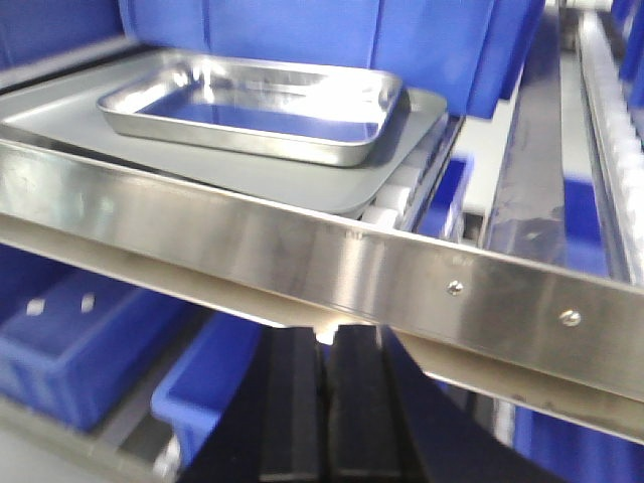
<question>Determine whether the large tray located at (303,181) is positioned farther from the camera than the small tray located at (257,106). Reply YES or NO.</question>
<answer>NO</answer>
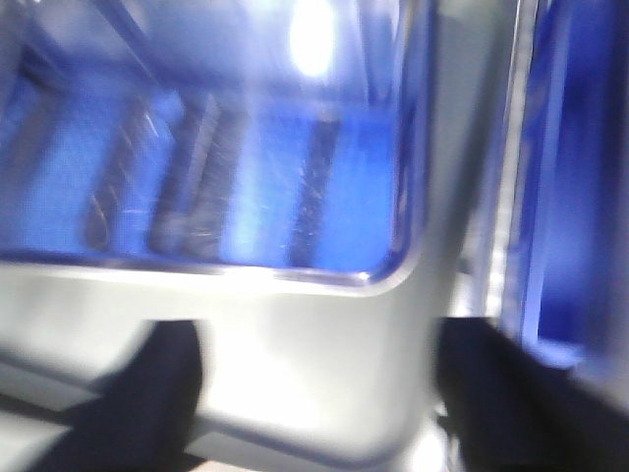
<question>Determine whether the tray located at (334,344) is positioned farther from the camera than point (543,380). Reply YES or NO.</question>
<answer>YES</answer>
